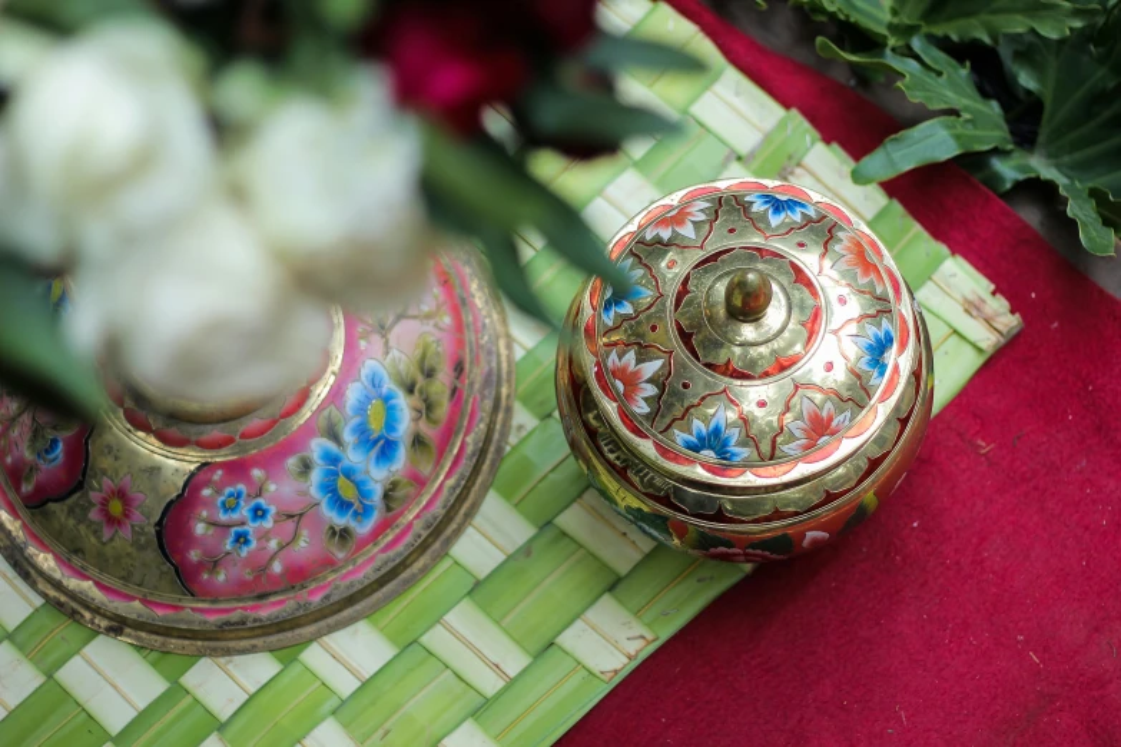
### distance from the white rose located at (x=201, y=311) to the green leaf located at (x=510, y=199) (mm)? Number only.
81

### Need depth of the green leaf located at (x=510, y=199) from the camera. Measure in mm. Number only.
431

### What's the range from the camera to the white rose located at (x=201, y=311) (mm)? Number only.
414

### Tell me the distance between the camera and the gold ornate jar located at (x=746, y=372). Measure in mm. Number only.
618

